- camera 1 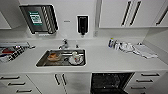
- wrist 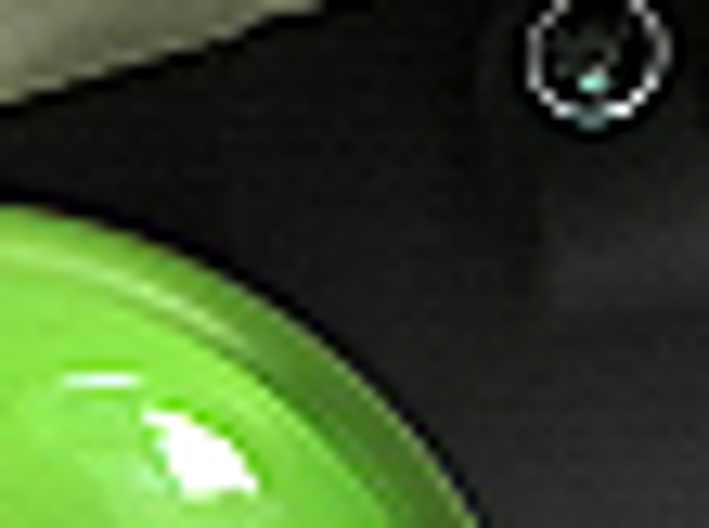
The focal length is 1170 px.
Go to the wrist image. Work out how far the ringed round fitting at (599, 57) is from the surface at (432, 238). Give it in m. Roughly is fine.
about 0.10 m
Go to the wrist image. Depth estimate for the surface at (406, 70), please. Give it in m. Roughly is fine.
about 0.49 m
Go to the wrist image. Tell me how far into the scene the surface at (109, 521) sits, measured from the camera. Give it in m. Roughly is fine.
about 0.17 m
